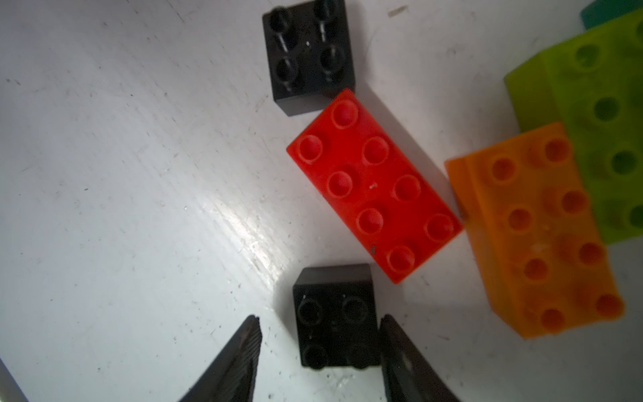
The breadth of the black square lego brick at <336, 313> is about 3.1 cm.
